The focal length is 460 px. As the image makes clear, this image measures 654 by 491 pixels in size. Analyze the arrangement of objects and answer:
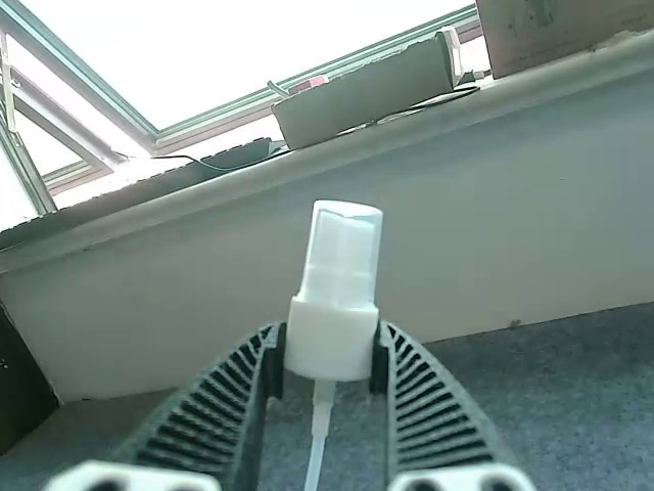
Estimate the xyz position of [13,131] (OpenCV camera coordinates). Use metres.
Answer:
(-0.621, -0.219, 0.878)

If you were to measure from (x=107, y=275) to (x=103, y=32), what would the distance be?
560mm

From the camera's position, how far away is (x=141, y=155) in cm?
104.7

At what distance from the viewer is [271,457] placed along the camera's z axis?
1.513 ft

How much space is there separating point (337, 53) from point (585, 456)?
0.79 metres

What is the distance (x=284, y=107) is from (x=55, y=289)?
460 mm

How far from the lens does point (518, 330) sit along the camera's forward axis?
50.8cm

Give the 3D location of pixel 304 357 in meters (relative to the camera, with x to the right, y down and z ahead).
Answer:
(-0.009, 0.029, 0.118)

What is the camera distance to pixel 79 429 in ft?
2.17

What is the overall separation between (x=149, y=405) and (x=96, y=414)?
0.324ft

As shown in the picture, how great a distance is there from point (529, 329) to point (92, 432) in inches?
23.26

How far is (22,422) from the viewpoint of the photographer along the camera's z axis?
27.74 inches

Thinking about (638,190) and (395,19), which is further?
(395,19)

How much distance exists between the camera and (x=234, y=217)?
559 mm

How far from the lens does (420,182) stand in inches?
19.29

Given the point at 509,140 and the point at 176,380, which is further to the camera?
the point at 176,380

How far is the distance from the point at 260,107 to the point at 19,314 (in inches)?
22.12

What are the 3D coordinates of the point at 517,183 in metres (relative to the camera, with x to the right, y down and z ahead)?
(0.181, -0.063, 0.467)

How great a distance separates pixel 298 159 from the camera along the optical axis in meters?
0.48

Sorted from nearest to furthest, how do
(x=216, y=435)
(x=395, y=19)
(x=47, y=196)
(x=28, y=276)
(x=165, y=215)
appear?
(x=216, y=435)
(x=165, y=215)
(x=28, y=276)
(x=395, y=19)
(x=47, y=196)

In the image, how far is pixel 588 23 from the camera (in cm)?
42.7

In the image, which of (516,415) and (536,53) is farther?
(536,53)

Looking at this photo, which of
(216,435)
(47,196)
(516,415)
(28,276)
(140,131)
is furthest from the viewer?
(140,131)
